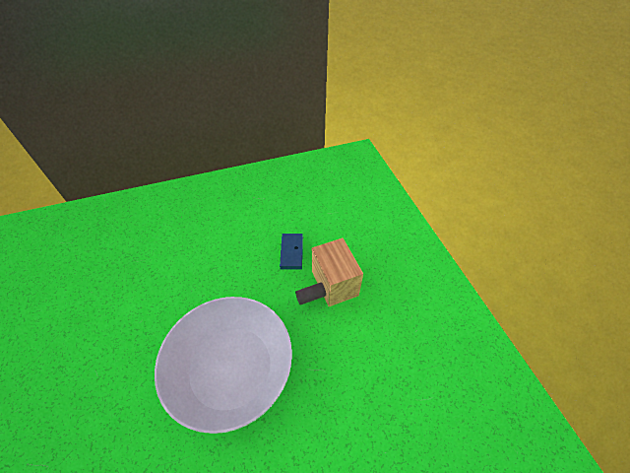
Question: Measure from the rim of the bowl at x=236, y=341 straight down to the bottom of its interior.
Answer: roughly 0.034 m

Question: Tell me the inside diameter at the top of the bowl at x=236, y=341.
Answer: roughly 0.149 m

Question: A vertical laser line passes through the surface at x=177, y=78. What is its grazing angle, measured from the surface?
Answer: roughly 0 degrees

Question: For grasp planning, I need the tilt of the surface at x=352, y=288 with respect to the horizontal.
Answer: roughly 90 degrees

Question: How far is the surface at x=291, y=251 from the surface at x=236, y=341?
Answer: roughly 0.151 m

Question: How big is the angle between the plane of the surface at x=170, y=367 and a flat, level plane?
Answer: roughly 50 degrees

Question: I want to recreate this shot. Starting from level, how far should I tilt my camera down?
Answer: roughly 52 degrees

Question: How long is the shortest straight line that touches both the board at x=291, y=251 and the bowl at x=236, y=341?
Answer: roughly 0.080 m

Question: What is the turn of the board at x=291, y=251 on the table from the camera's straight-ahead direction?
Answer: roughly 0 degrees

